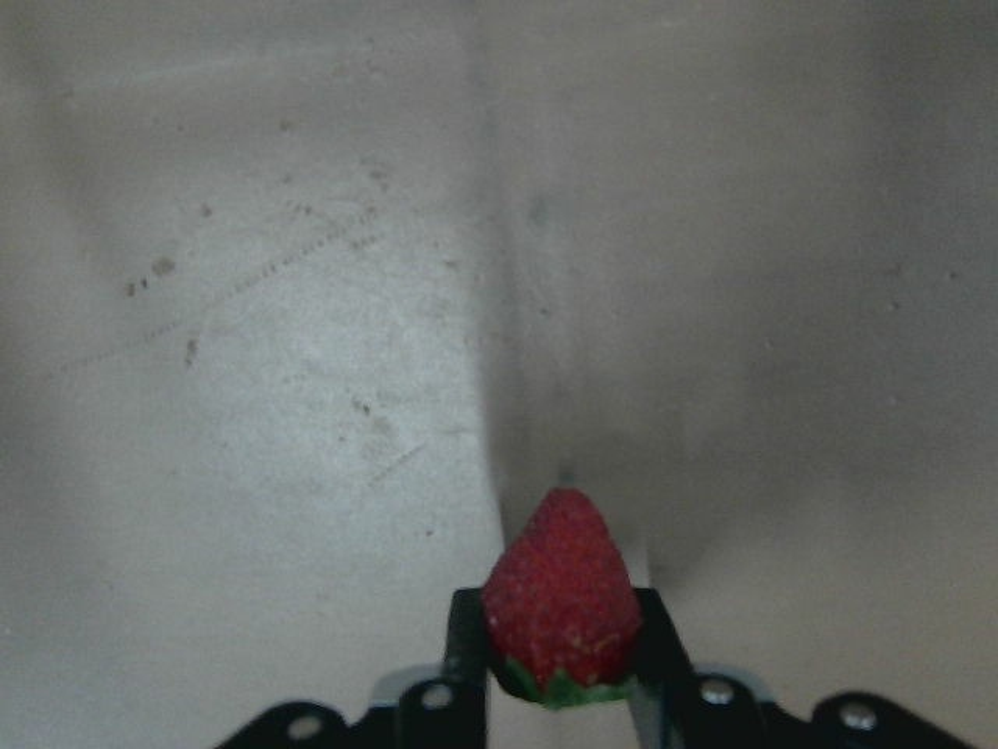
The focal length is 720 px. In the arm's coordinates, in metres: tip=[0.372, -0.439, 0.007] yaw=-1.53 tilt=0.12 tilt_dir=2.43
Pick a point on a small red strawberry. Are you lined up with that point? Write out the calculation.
Small red strawberry: pixel (563, 609)
Where the gripper would land: (556, 622)
Gap right in the image: about 0.002 m
Gap up in the image: about 0.022 m
Image right, in the arm's axes = (cos(yaw), sin(yaw)) = (cos(-1.53), sin(-1.53)) = (0.041, -0.999)
Image up, in the arm's axes = (-sin(yaw), cos(yaw)) = (0.999, 0.041)
Move = gap right * image right + gap up * image up = 0.002 * (0.041, -0.999) + 0.022 * (0.999, 0.041) = (0.022, -0.001) m
Goal = tip + move = (0.372, -0.439) + (0.022, -0.001) = (0.394, -0.440) m
Distance to move = sqrt(0.022^2 + (-0.001)^2) = 0.022 m
Lined up (within 0.02 m)? 0.022 >= 0.02, so no
